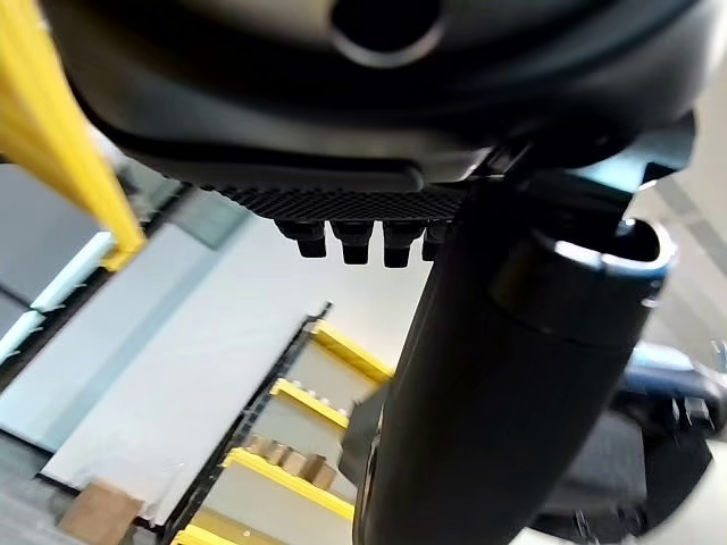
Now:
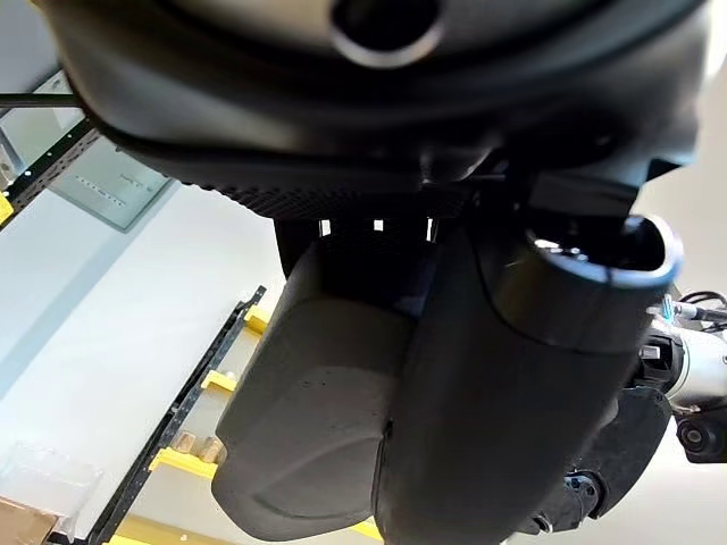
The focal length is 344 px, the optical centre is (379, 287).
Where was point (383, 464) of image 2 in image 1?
on the gripper
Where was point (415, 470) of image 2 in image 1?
on the gripper
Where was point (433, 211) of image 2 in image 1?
on the gripper
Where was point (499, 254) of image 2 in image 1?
on the gripper
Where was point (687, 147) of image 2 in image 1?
on the gripper
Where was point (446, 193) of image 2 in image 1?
on the gripper
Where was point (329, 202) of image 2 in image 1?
on the gripper
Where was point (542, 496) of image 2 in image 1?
on the gripper
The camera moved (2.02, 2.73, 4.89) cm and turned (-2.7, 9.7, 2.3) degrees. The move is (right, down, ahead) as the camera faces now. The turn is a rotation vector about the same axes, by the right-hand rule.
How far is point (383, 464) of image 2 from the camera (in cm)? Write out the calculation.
In image 1: it moves with the camera, so can't triangulate
Depth ≈ 8.7 cm
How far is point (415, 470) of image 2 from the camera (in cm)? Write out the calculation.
In image 1: it moves with the camera, so can't triangulate
Depth ≈ 7.5 cm
